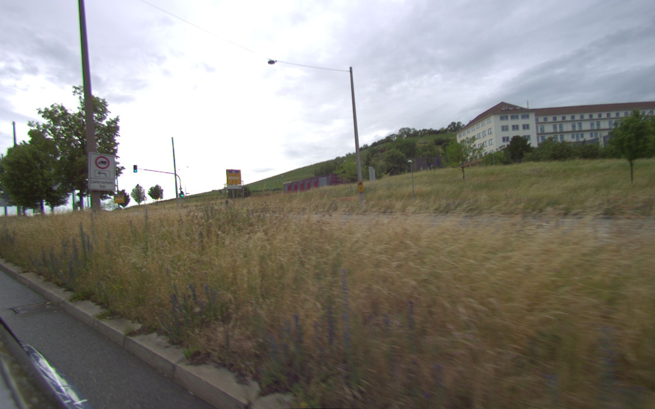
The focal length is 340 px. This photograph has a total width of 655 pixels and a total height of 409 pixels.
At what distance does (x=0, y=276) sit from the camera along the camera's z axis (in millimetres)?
7869

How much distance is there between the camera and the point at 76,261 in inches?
266

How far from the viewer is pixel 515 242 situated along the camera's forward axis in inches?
151

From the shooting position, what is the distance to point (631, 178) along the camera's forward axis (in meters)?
25.9

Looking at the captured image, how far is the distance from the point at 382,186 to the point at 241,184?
17844 millimetres

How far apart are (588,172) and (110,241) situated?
3818 cm

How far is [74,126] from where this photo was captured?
20353 mm

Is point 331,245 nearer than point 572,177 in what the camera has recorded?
Yes

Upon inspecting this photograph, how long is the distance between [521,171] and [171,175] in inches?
1833

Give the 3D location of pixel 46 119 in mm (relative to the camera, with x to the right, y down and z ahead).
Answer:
(-15829, -4655, 19507)

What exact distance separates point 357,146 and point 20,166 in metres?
29.6

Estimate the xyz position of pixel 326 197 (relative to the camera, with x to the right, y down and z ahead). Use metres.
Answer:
(0.55, -0.77, 42.93)

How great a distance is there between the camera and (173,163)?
5571 cm

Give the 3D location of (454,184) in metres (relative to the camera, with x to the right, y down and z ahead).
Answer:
(13.73, -1.90, 35.32)

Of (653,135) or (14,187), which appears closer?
(653,135)

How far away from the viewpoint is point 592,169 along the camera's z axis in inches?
1327

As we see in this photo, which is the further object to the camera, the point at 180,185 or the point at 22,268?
the point at 180,185

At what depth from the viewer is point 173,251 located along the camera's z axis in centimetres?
772

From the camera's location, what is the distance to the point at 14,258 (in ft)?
29.9

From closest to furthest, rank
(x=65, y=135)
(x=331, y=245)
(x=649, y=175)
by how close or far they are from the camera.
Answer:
(x=331, y=245)
(x=65, y=135)
(x=649, y=175)

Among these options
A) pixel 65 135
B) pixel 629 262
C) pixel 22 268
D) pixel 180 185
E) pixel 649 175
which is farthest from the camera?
pixel 180 185

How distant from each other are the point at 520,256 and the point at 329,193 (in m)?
43.0

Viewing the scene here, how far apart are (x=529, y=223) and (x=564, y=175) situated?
34.3 metres
